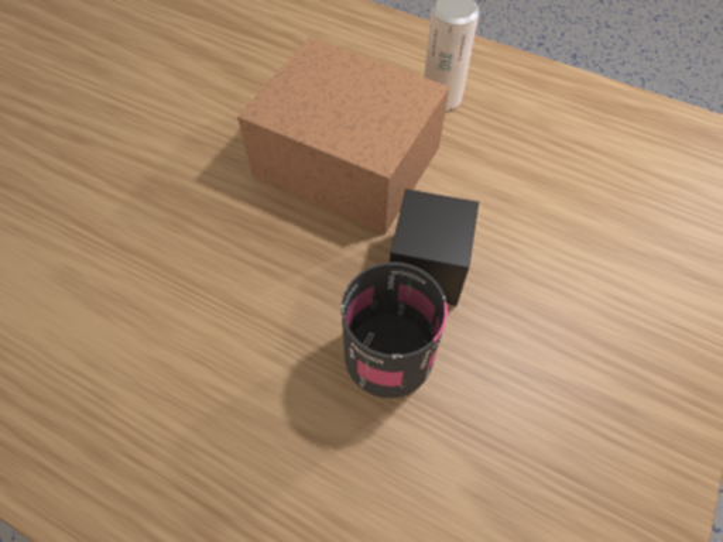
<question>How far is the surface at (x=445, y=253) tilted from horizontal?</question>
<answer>0°</answer>
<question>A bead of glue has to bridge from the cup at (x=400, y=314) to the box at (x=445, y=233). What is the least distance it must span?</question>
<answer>0.024 m</answer>
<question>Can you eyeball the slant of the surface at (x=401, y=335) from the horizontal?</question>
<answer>0°</answer>
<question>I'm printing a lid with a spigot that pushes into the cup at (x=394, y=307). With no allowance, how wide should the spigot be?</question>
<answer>0.084 m</answer>
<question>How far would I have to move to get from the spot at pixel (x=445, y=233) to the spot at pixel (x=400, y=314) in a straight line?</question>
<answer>0.095 m</answer>
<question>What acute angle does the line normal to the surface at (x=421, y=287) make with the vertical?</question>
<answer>90°</answer>
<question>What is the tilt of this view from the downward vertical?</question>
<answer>31°</answer>
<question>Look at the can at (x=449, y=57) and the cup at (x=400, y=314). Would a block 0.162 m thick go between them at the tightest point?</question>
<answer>yes</answer>
